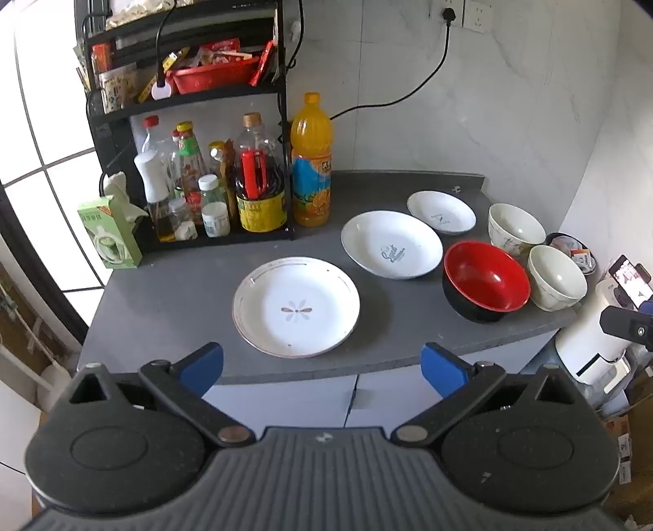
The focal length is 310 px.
Input: Depth of the surface at x=156, y=154 from the viewer? Report lengths in mm. Number only.
Output: 503
Input: Depth of the surface at x=118, y=58 from the viewer? Report lengths in mm. Number only.
Output: 449
Input: Depth of the surface at x=397, y=280 from the viewer? Report lengths in mm. Number only.
Output: 571
Input: Depth of the surface at x=185, y=90 from the viewer? Report lengths in mm. Number only.
Output: 449
Input: Depth of the surface at x=466, y=287 from the viewer? Report lengths in mm. Number only.
Output: 531
Input: Depth of the surface at x=300, y=78 from the viewer? Report lengths in mm. Number only.
Output: 594
Input: Looking at this photo, what's the depth of the surface at x=275, y=54? Report lengths in mm. Number only.
Output: 423
